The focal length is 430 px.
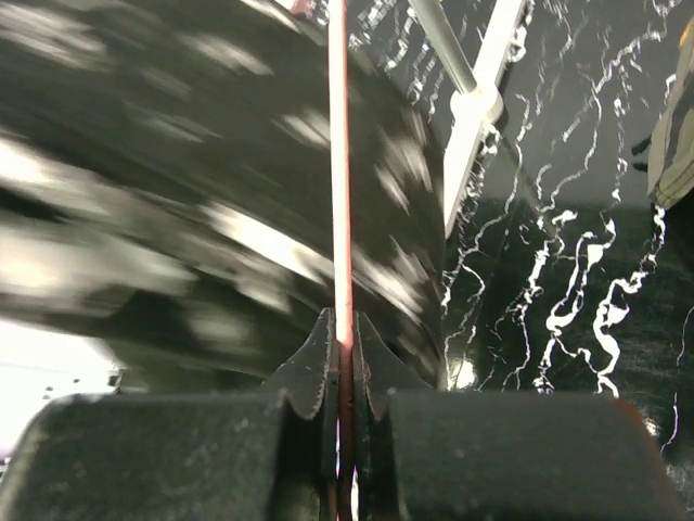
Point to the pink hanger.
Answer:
(338,163)

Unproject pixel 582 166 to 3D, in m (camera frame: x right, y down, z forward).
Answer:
(0.240, -0.102, 0.436)

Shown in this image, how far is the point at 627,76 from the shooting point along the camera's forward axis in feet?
1.440

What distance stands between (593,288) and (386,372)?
14.81 inches

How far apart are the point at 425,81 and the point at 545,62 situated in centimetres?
16.2

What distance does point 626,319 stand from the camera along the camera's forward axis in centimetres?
37.1

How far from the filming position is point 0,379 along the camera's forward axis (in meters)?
0.486

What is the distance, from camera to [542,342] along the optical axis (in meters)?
0.405

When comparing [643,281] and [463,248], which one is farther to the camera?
[463,248]

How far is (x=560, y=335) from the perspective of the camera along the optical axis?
39.8cm

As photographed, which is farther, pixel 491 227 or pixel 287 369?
pixel 491 227

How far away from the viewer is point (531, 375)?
40.1 centimetres

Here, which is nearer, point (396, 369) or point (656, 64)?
point (396, 369)

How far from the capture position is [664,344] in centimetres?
35.1

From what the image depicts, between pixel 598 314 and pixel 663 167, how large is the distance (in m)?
0.135

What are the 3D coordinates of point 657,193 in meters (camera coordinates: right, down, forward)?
(0.249, -0.058, 0.341)

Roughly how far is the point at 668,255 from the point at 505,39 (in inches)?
12.70

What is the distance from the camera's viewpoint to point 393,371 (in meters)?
0.090
